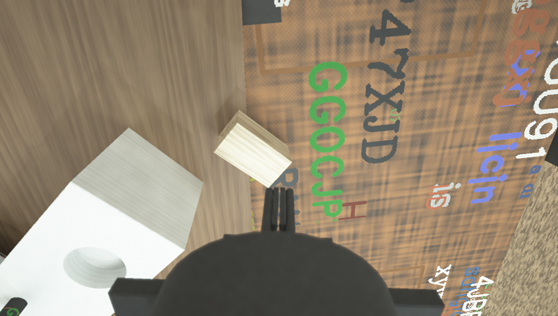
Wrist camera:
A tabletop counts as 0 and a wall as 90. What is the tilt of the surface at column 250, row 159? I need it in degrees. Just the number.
0
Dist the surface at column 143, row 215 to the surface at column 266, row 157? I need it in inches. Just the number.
3.2
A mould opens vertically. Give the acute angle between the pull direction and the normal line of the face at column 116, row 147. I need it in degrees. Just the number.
90
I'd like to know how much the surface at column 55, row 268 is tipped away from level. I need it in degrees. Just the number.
0
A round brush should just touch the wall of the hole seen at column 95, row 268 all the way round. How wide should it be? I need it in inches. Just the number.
1.3
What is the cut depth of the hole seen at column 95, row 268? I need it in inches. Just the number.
0.6
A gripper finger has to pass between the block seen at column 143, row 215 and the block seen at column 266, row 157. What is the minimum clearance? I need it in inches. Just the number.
1.5
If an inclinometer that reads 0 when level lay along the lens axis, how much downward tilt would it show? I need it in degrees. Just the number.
63
